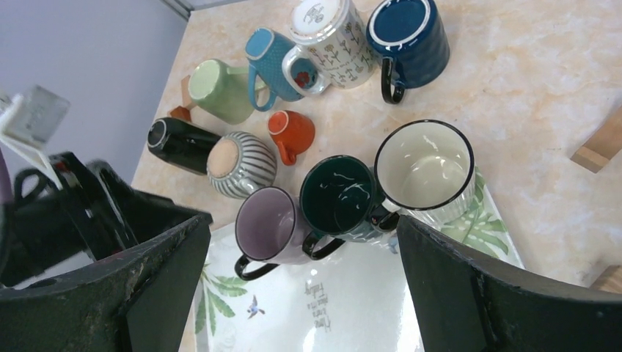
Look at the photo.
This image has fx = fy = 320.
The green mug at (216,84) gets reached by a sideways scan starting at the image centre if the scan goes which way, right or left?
Left
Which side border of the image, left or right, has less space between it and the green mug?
Left
